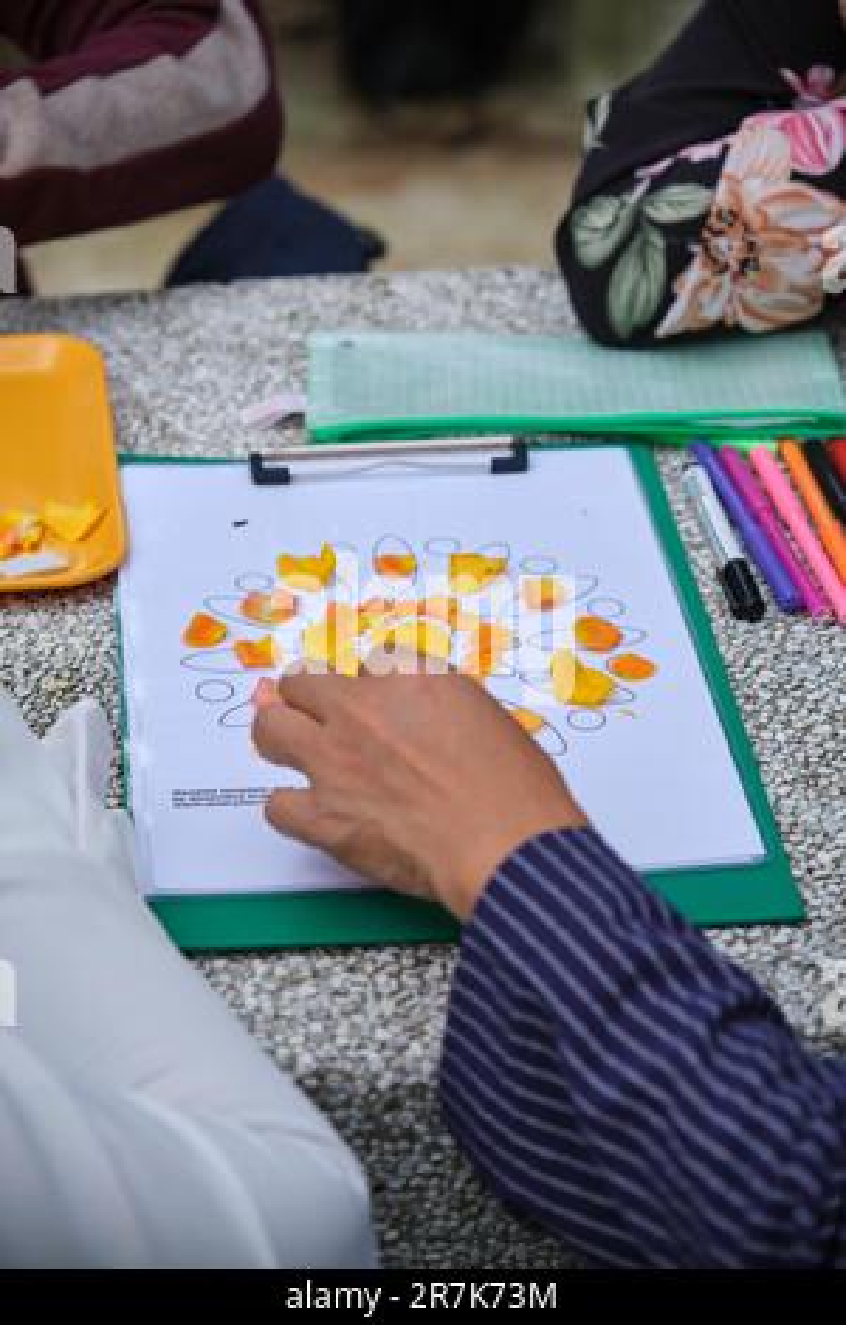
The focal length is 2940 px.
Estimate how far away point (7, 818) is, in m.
0.983
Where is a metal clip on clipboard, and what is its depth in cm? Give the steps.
Pixel: (390, 458)
Edges: (252, 466), (528, 452)
Size in the image = √((528 − 252)² + (466 − 452)²) = 276 px
Physical size ≈ 11.2 cm
Depth = focal length × physical size ÷ size in the image = 2940 × 11.2 ÷ 276 = 119.3 cm
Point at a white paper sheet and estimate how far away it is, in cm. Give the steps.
Pixel: (421, 511)
Edges: (128, 641), (703, 675)
Size in the image = √((703 − 128)² + (675 − 641)²) = 576 px
Physical size ≈ 21.4 cm
Depth = focal length × physical size ÷ size in the image = 2940 × 21.4 ÷ 576 = 109.2 cm
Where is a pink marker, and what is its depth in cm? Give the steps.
Pixel: (774, 534)
Edges: (726, 446), (822, 615)
Size in the image = √((822 − 726)² + (615 − 446)²) = 194 px
Physical size ≈ 7.4 cm
Depth = focal length × physical size ÷ size in the image = 2940 × 7.4 ÷ 194 = 112.1 cm
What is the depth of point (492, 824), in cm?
94.8
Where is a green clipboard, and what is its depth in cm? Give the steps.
Pixel: (432, 923)
Edges: (162, 923), (754, 759)
Size in the image = √((754 − 162)² + (923 − 759)²) = 614 px
Physical size ≈ 20.7 cm
Depth = focal length × physical size ÷ size in the image = 2940 × 20.7 ÷ 614 = 99.1 cm
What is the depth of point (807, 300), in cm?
127.2
